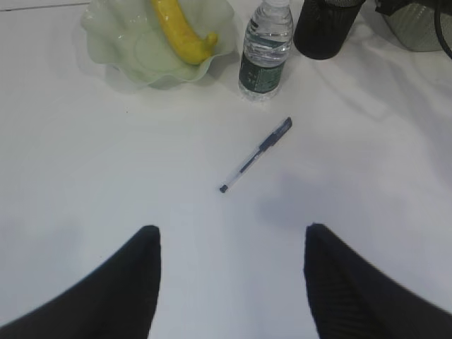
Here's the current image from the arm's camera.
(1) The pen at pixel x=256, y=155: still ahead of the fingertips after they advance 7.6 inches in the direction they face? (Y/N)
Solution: Y
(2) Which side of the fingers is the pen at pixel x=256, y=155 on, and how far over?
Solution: 1.4 inches right
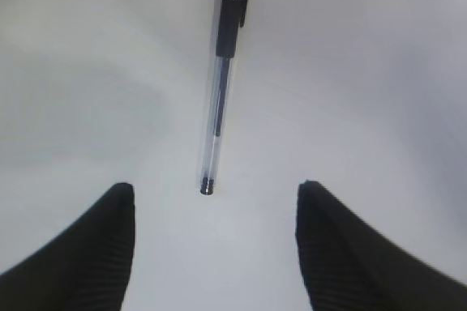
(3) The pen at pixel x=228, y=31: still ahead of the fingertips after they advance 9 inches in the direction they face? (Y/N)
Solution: N
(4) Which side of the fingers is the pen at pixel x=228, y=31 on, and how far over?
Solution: 0.3 inches right
